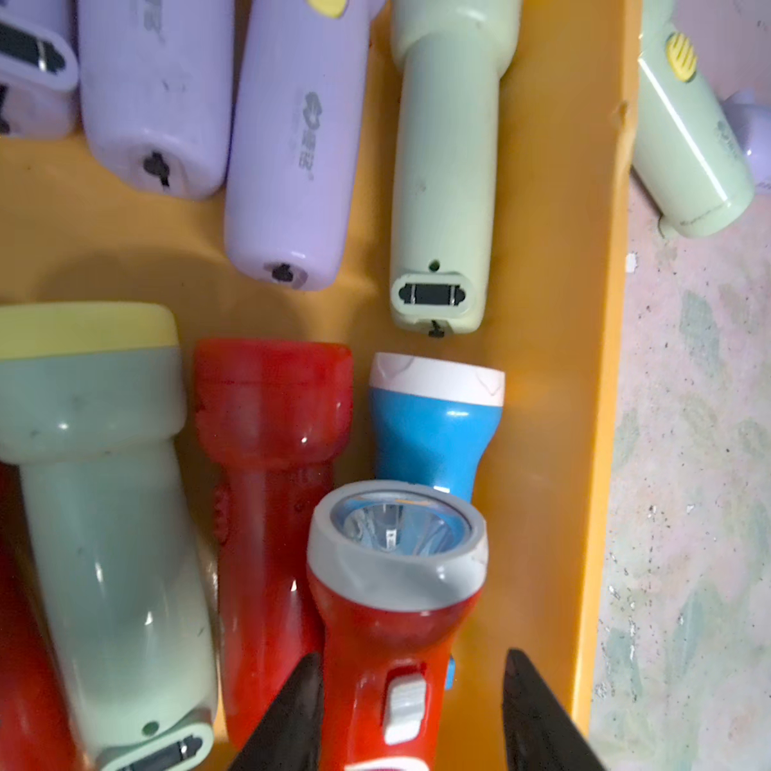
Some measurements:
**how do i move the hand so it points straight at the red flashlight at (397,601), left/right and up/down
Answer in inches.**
0.1 inches left; 0.5 inches up

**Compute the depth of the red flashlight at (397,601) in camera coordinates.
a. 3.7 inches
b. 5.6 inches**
a. 3.7 inches

